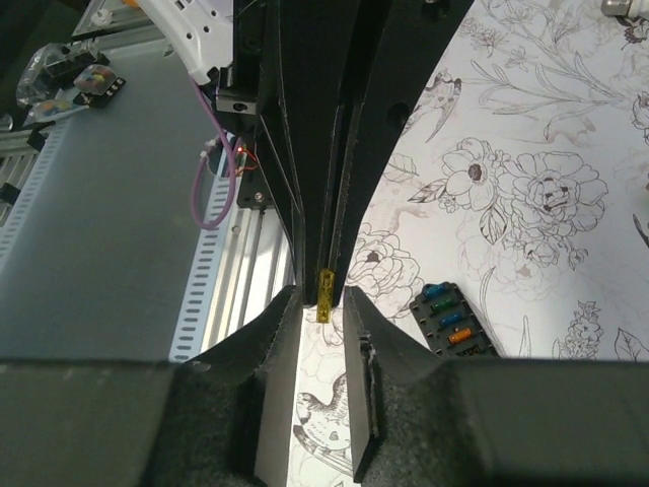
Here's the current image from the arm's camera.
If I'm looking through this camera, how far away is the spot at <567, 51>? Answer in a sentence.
It's 0.494 meters away.

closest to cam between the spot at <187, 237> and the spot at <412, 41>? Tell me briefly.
Looks like the spot at <412, 41>.

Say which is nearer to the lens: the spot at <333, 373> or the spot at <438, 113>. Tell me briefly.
The spot at <333, 373>, I think.

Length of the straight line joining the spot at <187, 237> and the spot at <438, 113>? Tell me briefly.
Roughly 0.364 meters in a straight line.

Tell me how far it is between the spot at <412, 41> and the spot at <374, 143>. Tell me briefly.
0.033 meters

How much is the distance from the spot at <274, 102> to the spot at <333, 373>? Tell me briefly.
Straight line: 0.309 meters.

